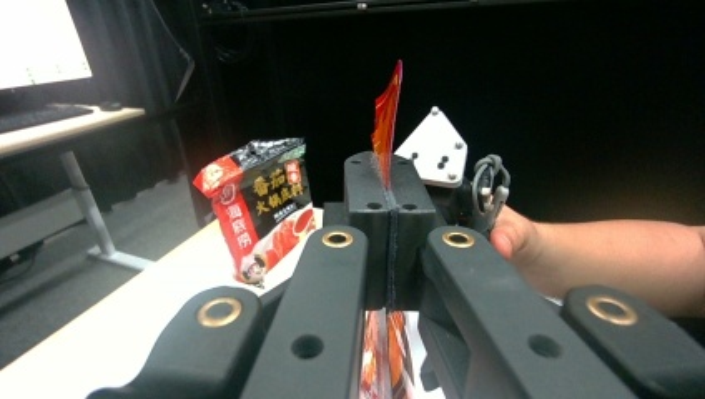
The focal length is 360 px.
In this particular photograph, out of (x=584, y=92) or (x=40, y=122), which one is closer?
(x=584, y=92)

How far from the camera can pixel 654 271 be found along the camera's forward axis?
33.3 centimetres

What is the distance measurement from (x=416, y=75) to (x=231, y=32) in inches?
30.10

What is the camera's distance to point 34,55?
142.2cm

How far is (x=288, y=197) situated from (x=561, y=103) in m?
0.731

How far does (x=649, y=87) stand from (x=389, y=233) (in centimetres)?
94.9

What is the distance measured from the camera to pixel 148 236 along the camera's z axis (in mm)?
1965

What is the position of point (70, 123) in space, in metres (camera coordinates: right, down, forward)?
(-0.954, -0.259, 1.211)

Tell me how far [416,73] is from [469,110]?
18.6 centimetres

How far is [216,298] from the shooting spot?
0.202ft

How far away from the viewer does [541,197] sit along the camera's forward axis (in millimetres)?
964

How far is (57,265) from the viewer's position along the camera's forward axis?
1.798 metres

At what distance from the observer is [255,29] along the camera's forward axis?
129.8cm

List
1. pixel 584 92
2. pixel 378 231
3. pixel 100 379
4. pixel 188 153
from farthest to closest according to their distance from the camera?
pixel 188 153 → pixel 584 92 → pixel 100 379 → pixel 378 231

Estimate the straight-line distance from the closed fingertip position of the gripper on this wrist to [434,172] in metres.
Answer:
0.137

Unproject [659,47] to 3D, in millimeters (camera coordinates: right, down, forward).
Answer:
(626, -312, 731)

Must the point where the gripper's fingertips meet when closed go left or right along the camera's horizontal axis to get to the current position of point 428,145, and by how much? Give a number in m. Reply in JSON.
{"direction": "right", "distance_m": 0.048}

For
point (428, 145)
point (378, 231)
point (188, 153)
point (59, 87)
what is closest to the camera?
point (378, 231)

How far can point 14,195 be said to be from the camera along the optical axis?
1.735 metres

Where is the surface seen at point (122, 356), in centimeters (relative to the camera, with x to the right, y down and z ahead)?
(-27.5, 18.7, 42.7)

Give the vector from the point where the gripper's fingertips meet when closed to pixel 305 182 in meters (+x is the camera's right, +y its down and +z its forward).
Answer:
(-0.070, -0.021, 0.396)

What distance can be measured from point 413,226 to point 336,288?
0.031 m

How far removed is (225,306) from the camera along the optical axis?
0.060 m

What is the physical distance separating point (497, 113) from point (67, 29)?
1726mm

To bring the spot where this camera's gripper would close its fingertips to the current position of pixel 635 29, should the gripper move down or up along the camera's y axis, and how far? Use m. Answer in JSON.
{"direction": "up", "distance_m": 0.349}

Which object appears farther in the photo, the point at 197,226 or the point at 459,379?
the point at 197,226

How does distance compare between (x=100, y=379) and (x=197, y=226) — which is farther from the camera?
(x=197, y=226)
